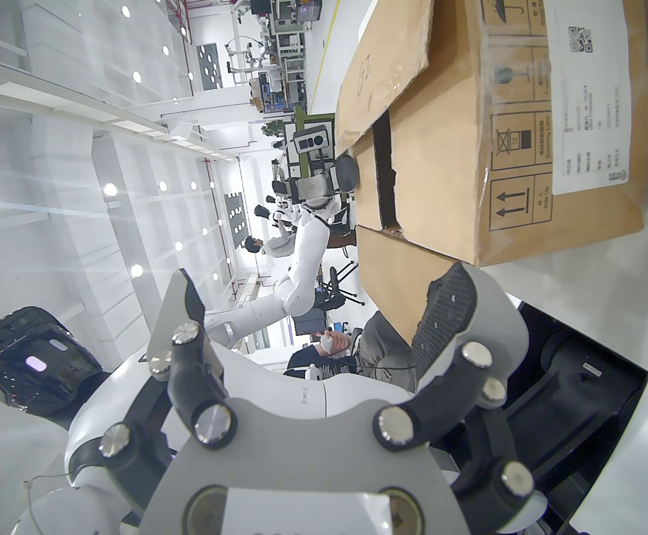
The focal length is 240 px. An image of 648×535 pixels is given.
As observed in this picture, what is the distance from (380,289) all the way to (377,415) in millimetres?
313

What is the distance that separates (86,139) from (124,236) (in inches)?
63.06

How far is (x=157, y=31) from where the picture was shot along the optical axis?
4516 mm

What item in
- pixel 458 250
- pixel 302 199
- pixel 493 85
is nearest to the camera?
pixel 493 85

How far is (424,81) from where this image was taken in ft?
0.553

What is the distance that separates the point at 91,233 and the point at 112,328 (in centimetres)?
145.1

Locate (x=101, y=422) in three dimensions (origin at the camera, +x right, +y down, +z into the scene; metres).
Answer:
(-0.325, 0.248, 0.343)

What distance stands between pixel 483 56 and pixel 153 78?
6486 mm

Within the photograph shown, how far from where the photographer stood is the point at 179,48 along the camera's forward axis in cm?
524.9

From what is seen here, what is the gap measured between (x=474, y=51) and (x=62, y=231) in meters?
4.491

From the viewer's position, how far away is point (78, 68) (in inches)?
116.18

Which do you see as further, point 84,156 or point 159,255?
point 159,255

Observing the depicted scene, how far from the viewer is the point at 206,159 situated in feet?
21.642

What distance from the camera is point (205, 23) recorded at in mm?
5200

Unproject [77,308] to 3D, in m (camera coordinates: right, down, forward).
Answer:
(-3.264, 0.667, 3.161)

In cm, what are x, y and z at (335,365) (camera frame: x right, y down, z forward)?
(10.4, 54.4, 124.4)

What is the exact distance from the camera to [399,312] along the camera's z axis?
29.6 centimetres

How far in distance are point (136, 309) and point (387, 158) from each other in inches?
198.24

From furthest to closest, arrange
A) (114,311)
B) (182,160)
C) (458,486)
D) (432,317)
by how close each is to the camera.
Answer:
(182,160) → (114,311) → (432,317) → (458,486)

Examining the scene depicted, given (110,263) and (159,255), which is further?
(159,255)

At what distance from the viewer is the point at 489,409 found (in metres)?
0.070

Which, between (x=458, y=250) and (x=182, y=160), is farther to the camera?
(x=182, y=160)

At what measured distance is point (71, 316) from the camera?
3.074m
